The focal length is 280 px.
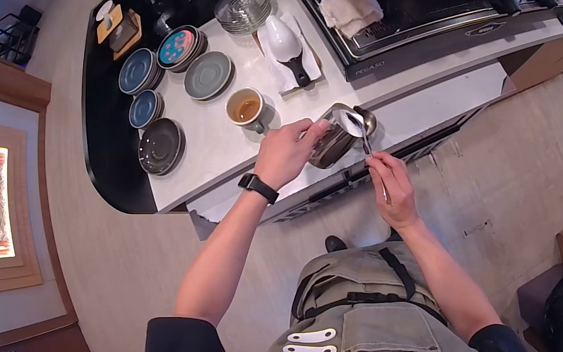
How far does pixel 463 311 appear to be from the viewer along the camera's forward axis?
0.334m

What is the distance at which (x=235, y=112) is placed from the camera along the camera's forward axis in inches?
24.73

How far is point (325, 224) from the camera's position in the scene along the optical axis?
56.12 inches

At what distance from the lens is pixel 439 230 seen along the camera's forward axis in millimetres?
1255

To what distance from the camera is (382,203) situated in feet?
1.473

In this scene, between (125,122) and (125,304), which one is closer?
(125,122)

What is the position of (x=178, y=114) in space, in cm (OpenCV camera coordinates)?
(-28.3, -16.9, 70.3)

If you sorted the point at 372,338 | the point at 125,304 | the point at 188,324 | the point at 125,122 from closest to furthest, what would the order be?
the point at 372,338 → the point at 188,324 → the point at 125,122 → the point at 125,304

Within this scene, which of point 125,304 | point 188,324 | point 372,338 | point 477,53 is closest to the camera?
point 372,338

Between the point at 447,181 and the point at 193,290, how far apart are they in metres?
1.379

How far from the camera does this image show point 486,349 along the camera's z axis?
0.673ft

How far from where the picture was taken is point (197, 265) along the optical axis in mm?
359

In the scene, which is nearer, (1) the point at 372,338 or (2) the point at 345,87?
(1) the point at 372,338

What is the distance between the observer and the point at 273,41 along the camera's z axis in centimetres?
59.9

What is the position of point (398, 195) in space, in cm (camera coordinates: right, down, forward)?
(19.7, 3.1, 43.3)

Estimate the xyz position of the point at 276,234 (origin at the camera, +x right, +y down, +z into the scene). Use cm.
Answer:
(-3.2, 32.6, 151.1)

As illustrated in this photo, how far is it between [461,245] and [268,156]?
4.304ft

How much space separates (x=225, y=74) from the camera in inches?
25.99

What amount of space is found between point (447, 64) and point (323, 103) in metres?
0.326

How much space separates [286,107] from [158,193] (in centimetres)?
40.6

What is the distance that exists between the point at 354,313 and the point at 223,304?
0.189 m

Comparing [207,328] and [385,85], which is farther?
[385,85]

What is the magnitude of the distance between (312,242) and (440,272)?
1.056 m
